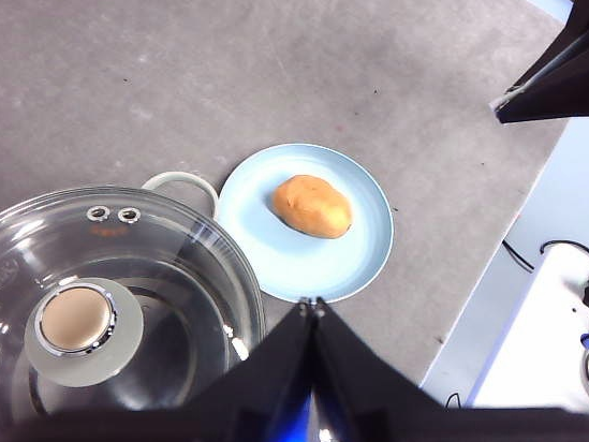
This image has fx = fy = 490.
**how far is it pixel (267, 86) to pixel (536, 269)
Report lengths in metres.**
0.432 meters

**Tell me how far into the scene pixel (197, 349) sits, measured from the camera. Report lengths in metres.**
0.433 meters

**Is it more than 0.8 meters from the camera to pixel (565, 309)? Write 1 for yes and 0 for no.**
0

**How far does pixel (267, 86) lie from the point of view of this shot? Report lengths in metres.**
0.652 meters

**Distance of pixel (100, 113) from the lens? Report lengths in metres.**
0.592 meters

**Estimate how far from the lens pixel (354, 136) is. Report lengths in metres.**
0.638 meters

**the depth at pixel (108, 172)? Report lengths in metres.**
0.559 meters

**Please report the distance between the lens and pixel (536, 269). Report lengths in metres.**
0.635 meters

